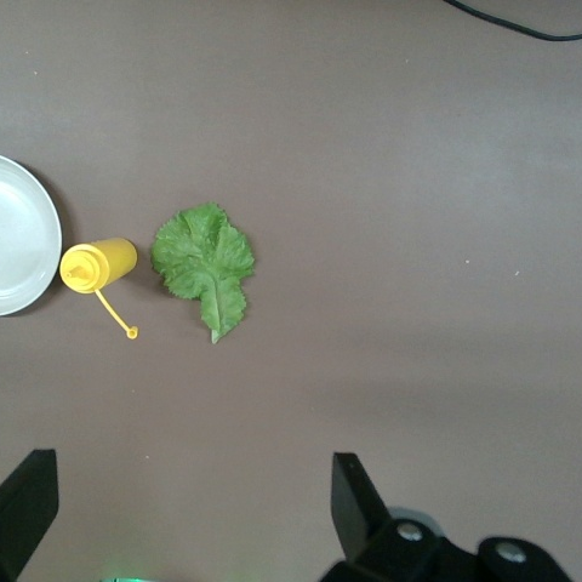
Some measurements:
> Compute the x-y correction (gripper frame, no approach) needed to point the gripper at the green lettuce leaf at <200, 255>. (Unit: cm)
left 2.1 cm; up 5.8 cm
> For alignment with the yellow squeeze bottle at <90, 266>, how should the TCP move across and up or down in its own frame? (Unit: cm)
left 11.6 cm; up 5.3 cm
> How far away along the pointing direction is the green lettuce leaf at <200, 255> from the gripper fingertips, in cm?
41.5 cm
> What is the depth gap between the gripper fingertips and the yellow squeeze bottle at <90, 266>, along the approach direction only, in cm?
27.9 cm
